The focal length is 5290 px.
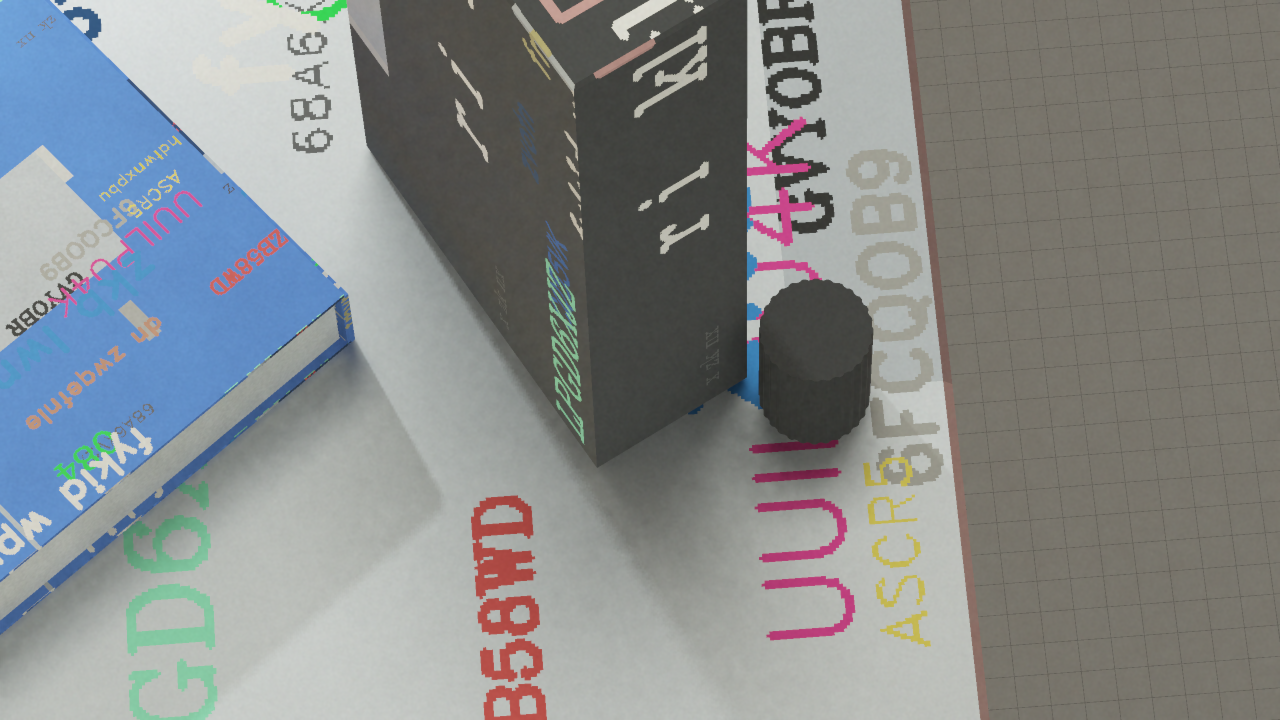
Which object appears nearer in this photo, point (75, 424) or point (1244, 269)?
point (75, 424)

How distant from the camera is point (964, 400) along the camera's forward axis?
1.941 metres

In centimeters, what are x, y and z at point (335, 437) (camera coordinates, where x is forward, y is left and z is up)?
(108.7, 6.3, -1.6)

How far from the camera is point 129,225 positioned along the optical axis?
3.553 ft

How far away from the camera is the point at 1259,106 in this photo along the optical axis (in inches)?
78.38

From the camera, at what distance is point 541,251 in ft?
3.354

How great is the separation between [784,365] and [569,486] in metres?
0.055

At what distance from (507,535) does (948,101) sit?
938 mm

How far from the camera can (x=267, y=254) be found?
1079 millimetres

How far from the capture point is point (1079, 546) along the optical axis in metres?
1.916

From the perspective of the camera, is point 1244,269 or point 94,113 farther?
point 1244,269

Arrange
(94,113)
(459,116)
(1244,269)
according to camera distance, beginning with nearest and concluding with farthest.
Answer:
(459,116), (94,113), (1244,269)

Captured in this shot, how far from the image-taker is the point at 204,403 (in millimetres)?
1066

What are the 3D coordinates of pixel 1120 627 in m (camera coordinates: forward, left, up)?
(1.902, -0.173, -0.096)

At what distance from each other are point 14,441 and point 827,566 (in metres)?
0.166

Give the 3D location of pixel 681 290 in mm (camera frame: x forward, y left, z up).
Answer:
(1033, -8, 14)

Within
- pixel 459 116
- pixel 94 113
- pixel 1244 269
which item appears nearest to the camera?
pixel 459 116

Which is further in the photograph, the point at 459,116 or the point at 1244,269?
the point at 1244,269

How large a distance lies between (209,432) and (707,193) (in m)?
0.135

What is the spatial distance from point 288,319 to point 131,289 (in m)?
0.033

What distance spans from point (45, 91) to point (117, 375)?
6.7cm

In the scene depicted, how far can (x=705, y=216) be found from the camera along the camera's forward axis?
1.011 metres

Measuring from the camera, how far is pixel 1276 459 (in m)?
1.929
